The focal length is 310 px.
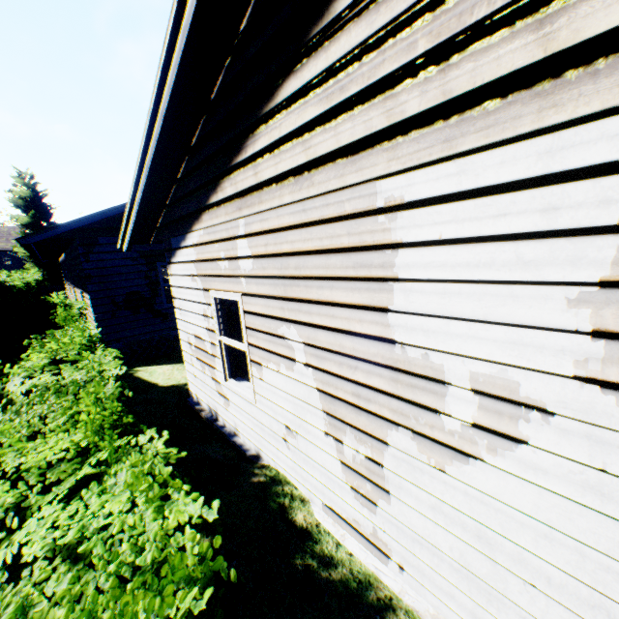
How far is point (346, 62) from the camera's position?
2.18 metres

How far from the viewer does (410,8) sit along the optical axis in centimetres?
179

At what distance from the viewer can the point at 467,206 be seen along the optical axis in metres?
1.76

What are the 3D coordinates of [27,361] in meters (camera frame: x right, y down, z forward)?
(-3.68, 0.68, 4.04)

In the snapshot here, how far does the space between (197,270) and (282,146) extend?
2.90 meters

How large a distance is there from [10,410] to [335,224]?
3592mm

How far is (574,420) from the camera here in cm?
156

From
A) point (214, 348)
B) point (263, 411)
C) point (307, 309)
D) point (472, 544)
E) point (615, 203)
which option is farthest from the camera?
point (214, 348)

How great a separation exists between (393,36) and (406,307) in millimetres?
1693

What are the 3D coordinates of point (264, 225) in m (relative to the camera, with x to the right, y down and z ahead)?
(-0.49, -0.91, 3.37)

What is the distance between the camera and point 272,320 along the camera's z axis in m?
3.63

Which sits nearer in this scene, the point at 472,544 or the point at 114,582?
the point at 114,582

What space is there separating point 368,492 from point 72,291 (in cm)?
2152

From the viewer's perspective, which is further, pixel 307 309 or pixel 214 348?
pixel 214 348

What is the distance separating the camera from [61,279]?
30.2 metres

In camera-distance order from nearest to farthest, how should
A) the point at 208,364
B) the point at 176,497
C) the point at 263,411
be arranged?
the point at 176,497 → the point at 263,411 → the point at 208,364

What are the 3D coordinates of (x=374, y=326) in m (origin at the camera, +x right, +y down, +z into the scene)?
(0.52, 0.13, 2.45)

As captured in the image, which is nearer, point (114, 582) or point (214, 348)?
point (114, 582)

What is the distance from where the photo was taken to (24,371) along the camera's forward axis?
12.6 feet

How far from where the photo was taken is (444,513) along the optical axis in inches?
90.0

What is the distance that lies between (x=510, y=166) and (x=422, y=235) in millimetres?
574

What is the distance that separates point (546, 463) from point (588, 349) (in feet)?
2.28

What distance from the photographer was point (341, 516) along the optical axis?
331 centimetres
